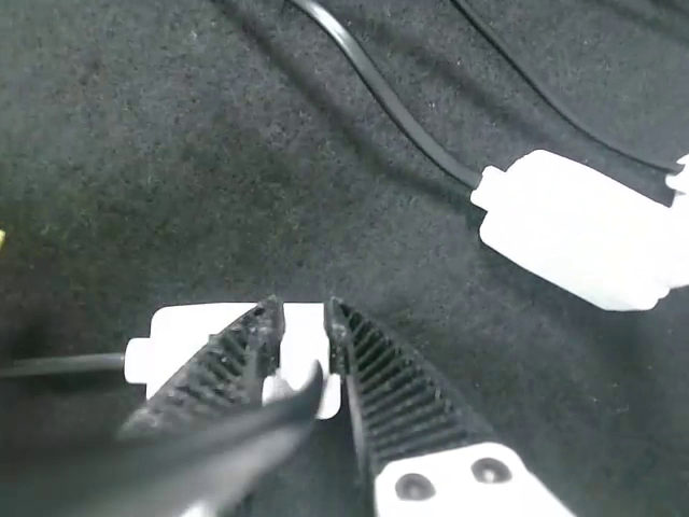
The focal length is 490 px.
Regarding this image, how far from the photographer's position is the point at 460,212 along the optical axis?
150 millimetres

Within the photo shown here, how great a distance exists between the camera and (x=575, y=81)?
0.16 meters

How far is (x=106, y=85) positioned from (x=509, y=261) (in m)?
0.13

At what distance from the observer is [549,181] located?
0.431ft

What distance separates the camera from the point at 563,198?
129 millimetres

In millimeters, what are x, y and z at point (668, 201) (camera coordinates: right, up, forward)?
(103, 16, 154)

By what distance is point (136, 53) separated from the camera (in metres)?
0.15

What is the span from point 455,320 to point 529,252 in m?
0.03

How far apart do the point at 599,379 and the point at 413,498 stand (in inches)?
3.78

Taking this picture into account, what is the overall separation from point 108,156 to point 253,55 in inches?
2.11

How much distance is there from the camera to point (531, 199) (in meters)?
0.13

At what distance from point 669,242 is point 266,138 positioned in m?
0.11

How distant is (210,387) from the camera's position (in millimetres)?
98

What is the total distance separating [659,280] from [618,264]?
0.43 inches

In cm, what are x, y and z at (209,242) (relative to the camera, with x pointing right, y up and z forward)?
(-3.8, 0.3, 14.5)

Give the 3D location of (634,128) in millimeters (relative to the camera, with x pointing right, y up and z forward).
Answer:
(94, 39, 156)

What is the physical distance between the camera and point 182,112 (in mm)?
149

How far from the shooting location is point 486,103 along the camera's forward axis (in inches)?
6.06
